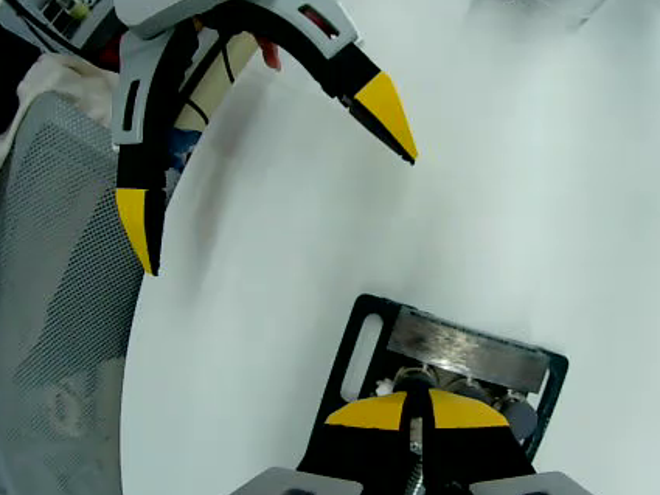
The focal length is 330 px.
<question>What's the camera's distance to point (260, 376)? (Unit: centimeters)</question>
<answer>Around 20.8 cm.</answer>
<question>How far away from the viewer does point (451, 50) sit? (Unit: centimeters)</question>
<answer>Around 22.1 cm.</answer>
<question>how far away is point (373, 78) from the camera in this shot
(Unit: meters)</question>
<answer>Around 0.144 m.</answer>
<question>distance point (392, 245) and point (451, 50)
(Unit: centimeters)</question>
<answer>Around 17.1 cm.</answer>
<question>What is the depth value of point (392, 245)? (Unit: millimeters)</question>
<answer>Around 201 mm.</answer>
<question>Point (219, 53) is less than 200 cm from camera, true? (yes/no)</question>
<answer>Yes.</answer>
